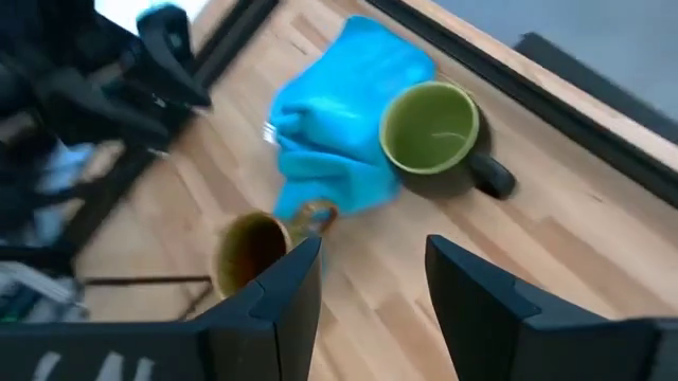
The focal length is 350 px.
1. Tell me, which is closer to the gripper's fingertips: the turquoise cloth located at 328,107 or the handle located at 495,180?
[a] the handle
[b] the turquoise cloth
a
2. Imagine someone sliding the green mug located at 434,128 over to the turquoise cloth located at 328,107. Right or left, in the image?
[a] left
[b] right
a
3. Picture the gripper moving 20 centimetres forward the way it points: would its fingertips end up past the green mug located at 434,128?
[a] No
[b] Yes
a
